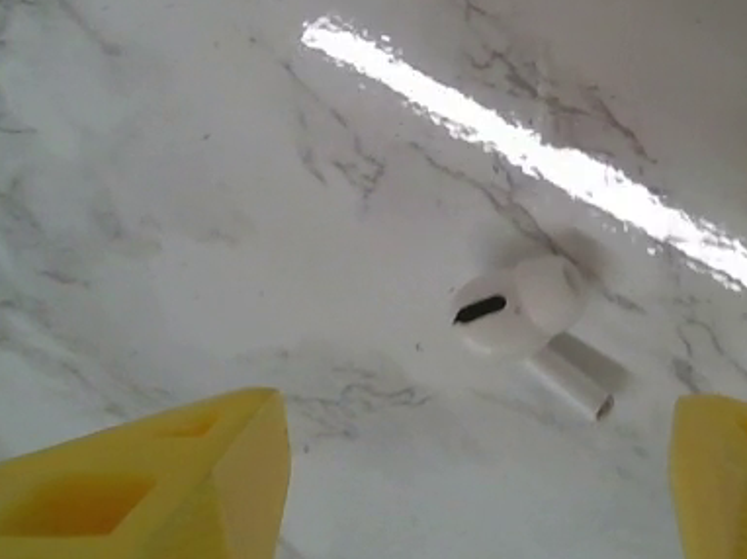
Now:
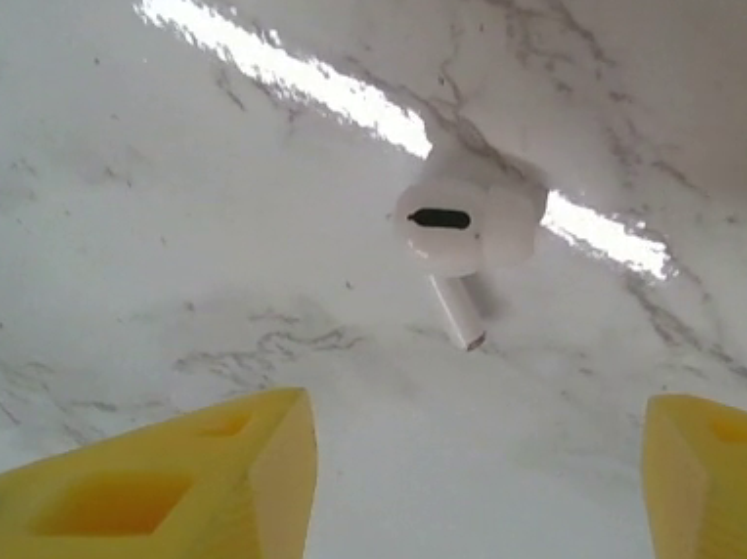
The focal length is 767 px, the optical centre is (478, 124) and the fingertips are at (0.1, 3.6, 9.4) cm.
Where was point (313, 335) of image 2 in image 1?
[389, 390]
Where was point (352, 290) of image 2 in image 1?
[422, 352]
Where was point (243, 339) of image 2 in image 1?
[328, 387]
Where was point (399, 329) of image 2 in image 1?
[465, 392]
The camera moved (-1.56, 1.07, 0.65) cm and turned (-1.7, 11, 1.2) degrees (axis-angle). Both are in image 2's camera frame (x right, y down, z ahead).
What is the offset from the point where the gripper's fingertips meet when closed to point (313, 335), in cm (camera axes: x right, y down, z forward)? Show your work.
Same point in image 1: (389, 390)
Lens distortion: small
Without the rotation = (389, 390) rotated by (1.7, -11, -1.2) degrees = (242, 378)
Parallax in x = 242 - 313 = -71 px
Pixels from centre = 242 - 478 = -236 px
Depth = (focal length * move right - pixels from centre * move ahead) / parallax = (767 * (-1.56) - (-236) * 0.65) / (-71) = (-1196.52 - (-153.4)) / (-71) = -1043.12 / (-71) = 14.7 cm
Right of the camera = (x - centre x) * depth / focal length = (313 - 478) * 14.7 / 767 = -3.2 cm
Down from the camera = (y - centre y) * depth / focal length = (335 - 124) * 14.7 / 767 = 4.0 cm
From the fingertips = (right, down, depth) - fingertips = (-3.2, 4.0, 14.7) - (0.1, 3.6, 9.4) = (-3.3, 0.4, 5.3) cm
Between the fingers? no
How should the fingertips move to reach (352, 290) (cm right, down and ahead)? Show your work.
Same point in image 1: (422, 352)
Lens distortion: small
Without the rotation = (422, 352) rotated by (1.7, -11, -1.2) degrees = (276, 337)
Parallax in x = 276 - 352 = -76 px
Pixels from centre = 276 - 478 = -202 px
Depth = (focal length * move right - pixels from centre * move ahead) / parallax = (767 * (-1.56) - (-202) * 0.65) / (-76) = (-1196.52 - (-131.3)) / (-76) = -1065.22 / (-76) = 14.0 cm
Right of the camera = (x - centre x) * depth / focal length = (352 - 478) * 14.0 / 767 = -2.3 cm
Down from the camera = (y - centre y) * depth / focal length = (290 - 124) * 14.0 / 767 = 3.0 cm
From the fingertips = (right, down, depth) - fingertips = (-2.3, 3.0, 14.0) - (0.1, 3.6, 9.4) = (-2.4, -0.6, 4.6) cm
Between the fingers? no
